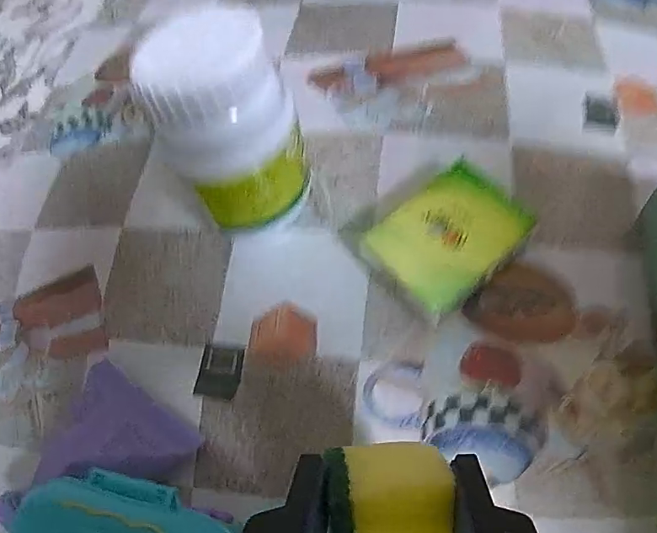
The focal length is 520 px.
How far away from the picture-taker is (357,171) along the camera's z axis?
25.8 cm

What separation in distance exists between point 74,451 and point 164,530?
0.084 meters

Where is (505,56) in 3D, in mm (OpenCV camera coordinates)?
(103, -131, 284)

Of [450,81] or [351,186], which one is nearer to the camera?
[351,186]

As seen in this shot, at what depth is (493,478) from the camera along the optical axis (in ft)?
0.609

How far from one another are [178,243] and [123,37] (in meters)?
0.210

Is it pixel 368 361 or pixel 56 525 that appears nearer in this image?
pixel 56 525

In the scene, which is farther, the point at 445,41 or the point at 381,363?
the point at 445,41

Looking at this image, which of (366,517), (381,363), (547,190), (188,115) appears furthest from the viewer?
(547,190)

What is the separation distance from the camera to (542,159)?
248 millimetres

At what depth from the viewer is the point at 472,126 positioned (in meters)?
0.262

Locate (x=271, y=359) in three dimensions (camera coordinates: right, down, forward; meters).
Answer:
(-0.025, 0.040, 0.221)

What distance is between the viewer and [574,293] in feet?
0.703

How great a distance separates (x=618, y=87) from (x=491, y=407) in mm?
212

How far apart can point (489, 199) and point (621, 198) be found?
0.082 m

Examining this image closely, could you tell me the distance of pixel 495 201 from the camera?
213 millimetres

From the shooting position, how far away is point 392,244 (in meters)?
0.211

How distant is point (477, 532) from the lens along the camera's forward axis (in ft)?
0.269

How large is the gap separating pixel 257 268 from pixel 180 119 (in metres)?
0.090

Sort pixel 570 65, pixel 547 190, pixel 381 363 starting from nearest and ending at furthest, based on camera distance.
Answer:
pixel 381 363 < pixel 547 190 < pixel 570 65

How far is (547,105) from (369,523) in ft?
0.813

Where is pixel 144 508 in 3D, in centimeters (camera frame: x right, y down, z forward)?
(-5.1, 6.2, 12.1)

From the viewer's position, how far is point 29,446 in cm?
21.8
